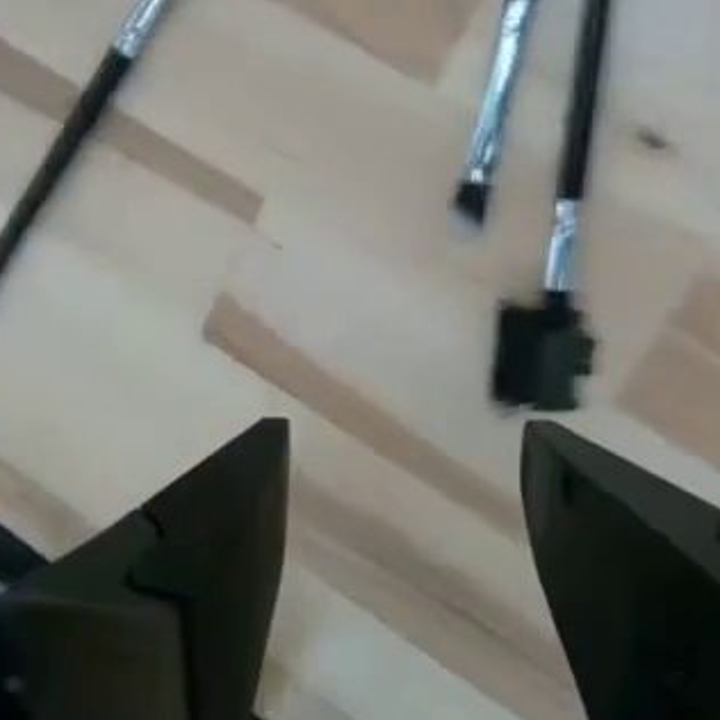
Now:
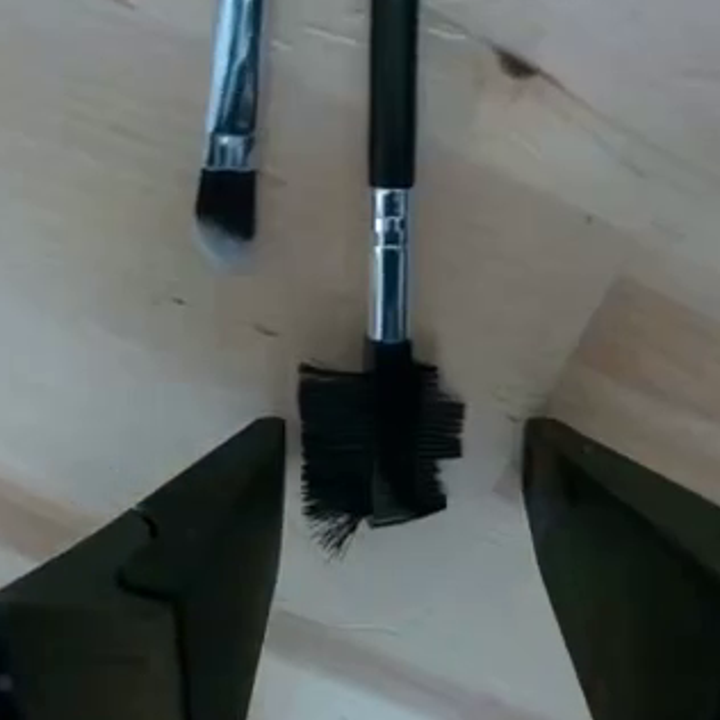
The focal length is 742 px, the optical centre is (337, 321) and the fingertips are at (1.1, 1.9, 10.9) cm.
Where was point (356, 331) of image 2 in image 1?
[536, 284]
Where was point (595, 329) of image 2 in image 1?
[687, 304]
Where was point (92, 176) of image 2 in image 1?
[401, 182]
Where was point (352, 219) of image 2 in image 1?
[543, 223]
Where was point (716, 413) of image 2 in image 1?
out of view
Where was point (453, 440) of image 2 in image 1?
[585, 364]
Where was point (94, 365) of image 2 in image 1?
[379, 289]
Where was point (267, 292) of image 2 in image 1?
[487, 259]
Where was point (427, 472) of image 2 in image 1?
[569, 379]
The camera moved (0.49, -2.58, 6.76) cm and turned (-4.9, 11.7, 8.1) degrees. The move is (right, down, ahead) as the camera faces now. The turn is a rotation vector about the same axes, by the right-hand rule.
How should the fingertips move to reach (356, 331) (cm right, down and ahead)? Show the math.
In image 1: (536, 284)
Lens distortion: small
Corrected for the turn = (536, 284) rotated by (4.9, -11.7, -8.1) degrees = (370, 206)
Parallax in y = 206 − 331 = -125 px
Pixels from centre = 206 − 321 = -115 px
Depth = (focal length × move down − pixels from centre × move ahead) ÷ parallax = (742 × (-2.58) − (-115) × 6.76) ÷ (-125) = (-1914.36 − (-777.4)) ÷ (-125) = -1136.96 ÷ (-125) = 9.1 cm
Right of the camera = (x − centre x) × depth ÷ focal length = (356 − 337) × 9.1 ÷ 742 = 0.2 cm
Down from the camera = (y − centre y) × depth ÷ focal length = (331 − 321) × 9.1 ÷ 742 = 0.1 cm
From the fingertips = (right, down, depth) − fingertips = (0.2, 0.1, 9.1) − (1.1, 1.9, 10.9) = (-0.9, -1.8, -1.8) cm
Between the fingers? no
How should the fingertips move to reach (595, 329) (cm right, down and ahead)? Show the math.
In image 1: (687, 304)
Lens distortion: small
Corrected for the turn = (687, 304) rotated by (4.9, -11.7, -8.1) degrees = (509, 208)
Parallax in y = 208 − 329 = -121 px
Pixels from centre = 208 − 321 = -113 px
Depth = (focal length × move down − pixels from centre × move ahead) ÷ parallax = (742 × (-2.58) − (-113) × 6.76) ÷ (-121) = (-1914.36 − (-763.88)) ÷ (-121) = -1150.48 ÷ (-121) = 9.5 cm
Right of the camera = (x − centre x) × depth ÷ focal length = (595 − 337) × 9.5 ÷ 742 = 3.3 cm
Down from the camera = (y − centre y) × depth ÷ focal length = (329 − 321) × 9.5 ÷ 742 = 0.1 cm
From the fingertips = (right, down, depth) − fingertips = (3.3, 0.1, 9.5) − (1.1, 1.9, 10.9) = (2.2, -1.8, -1.4) cm
Between the fingers? no
